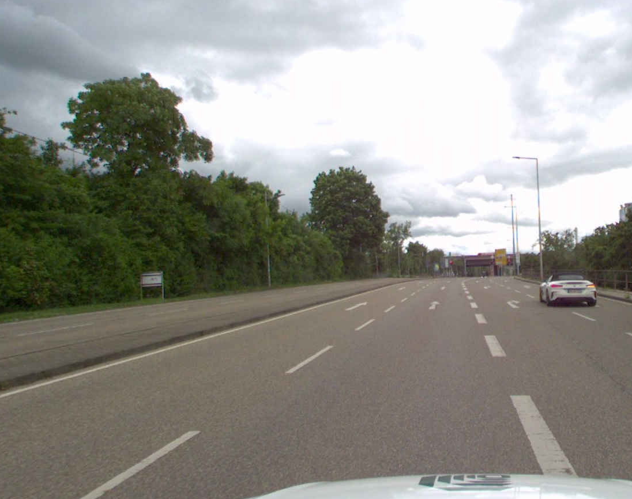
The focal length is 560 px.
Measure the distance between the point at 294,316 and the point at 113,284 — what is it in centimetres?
1274

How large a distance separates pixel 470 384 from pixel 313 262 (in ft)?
183

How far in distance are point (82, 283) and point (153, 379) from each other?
20.0m

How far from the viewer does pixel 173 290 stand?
1372 inches

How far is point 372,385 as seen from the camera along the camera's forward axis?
7.37 meters

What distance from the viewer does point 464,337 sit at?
12.1 metres

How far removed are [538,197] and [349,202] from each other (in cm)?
3487

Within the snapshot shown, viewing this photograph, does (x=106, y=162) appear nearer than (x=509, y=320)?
No

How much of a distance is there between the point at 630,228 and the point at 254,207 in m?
29.6

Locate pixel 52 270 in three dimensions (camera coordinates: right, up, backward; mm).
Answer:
(-9954, -868, -25728)

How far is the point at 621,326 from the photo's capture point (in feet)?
41.0

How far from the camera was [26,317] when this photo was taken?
2298 centimetres

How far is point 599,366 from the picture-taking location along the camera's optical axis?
7694mm

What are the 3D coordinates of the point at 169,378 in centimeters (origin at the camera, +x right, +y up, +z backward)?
(-200, -187, -894)

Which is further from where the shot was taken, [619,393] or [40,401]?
[40,401]

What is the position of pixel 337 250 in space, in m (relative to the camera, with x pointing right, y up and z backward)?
(3.63, -0.24, -77.36)

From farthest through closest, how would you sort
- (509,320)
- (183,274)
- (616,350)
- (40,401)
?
(183,274) → (509,320) → (616,350) → (40,401)

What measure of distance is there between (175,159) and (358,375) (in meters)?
34.9

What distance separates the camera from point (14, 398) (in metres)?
8.17

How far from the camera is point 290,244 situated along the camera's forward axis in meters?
54.6

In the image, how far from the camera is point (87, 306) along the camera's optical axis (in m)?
28.0

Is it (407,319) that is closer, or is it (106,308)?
(407,319)

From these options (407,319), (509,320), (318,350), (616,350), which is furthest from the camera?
(407,319)
